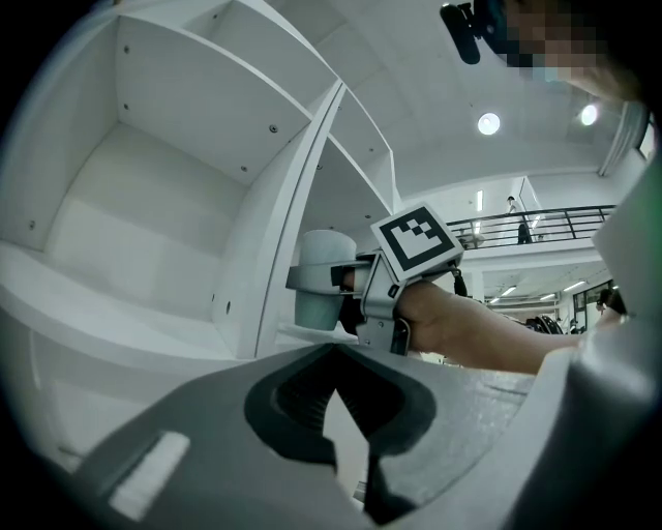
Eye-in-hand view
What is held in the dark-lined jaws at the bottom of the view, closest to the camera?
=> Nothing, they look empty.
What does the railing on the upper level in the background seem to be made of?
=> It seems to be made of dark metal.
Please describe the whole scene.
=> A white shelving unit with open compartments fills the left side, and a person's arm reaches toward it with a device carrying a black-and-white square marker, which is around a pale greenish cup. Behind them is a bright indoor space with ceiling lights and an upper level with a railing. Part of the person's head is at the top right, with the face blurred out.
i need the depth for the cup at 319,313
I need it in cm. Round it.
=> The camera is 17 centimeters from the cup at 319,313.
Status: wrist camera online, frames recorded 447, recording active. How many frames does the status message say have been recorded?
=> 447 frames
